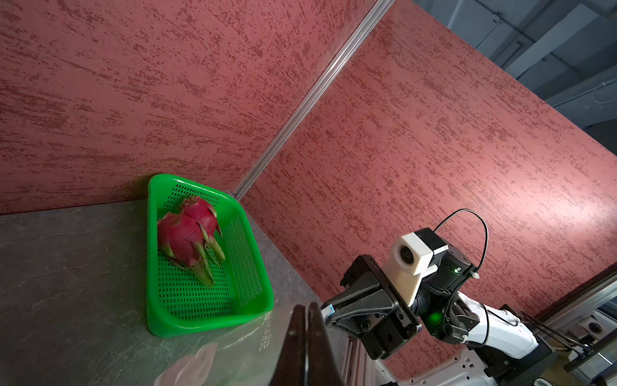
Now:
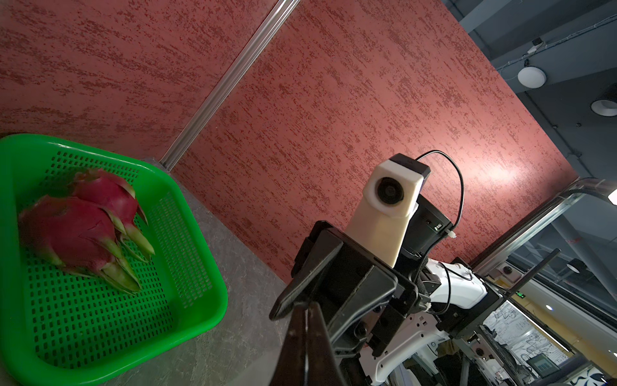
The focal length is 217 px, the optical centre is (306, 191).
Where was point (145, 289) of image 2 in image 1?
[216, 286]
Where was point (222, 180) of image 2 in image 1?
[277, 209]
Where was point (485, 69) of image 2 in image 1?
[532, 103]
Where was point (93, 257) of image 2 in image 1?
[189, 255]
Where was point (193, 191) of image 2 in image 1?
[254, 217]
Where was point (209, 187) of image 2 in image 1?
[266, 214]
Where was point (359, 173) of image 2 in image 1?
[399, 205]
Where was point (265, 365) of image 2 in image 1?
hidden
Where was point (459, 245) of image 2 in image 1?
[523, 290]
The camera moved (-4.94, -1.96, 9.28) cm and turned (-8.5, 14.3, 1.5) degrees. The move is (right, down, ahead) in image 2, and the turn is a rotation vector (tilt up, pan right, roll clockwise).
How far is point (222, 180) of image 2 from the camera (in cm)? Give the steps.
In image 1: (277, 209)
Lens distortion: small
Without the rotation = (277, 209) rotated by (8.5, -14.3, -1.5) degrees = (219, 178)
Shift in x = 219 - 222 = -3 px, too small to triangulate
Depth ≈ 77.9 cm
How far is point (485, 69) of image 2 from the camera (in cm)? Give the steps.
In image 1: (532, 103)
Lens distortion: small, but non-square pixels can throw off triangulation
Depth ≈ 65.9 cm
